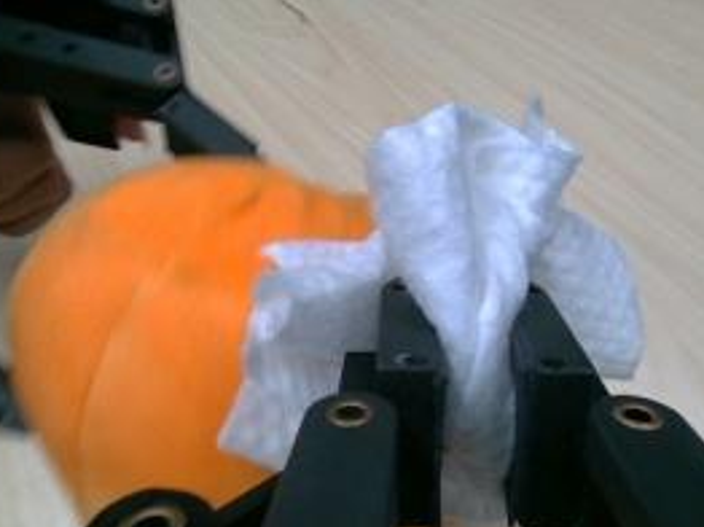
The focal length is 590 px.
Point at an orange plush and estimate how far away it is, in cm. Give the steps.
Position in the image: (141, 270)
Endpoints: (83, 514), (234, 160)
Apparent size = √((234 − 83)² + (514 − 160)²) = 385 px
True size ≈ 8.0 cm
Depth = focal length × true size ÷ apparent size = 590 × 8.0 ÷ 385 = 12.3 cm
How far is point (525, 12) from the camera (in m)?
0.408
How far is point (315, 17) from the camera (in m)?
0.412
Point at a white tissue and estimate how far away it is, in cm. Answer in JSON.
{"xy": [482, 235], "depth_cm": 9.5}
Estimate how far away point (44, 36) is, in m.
0.149
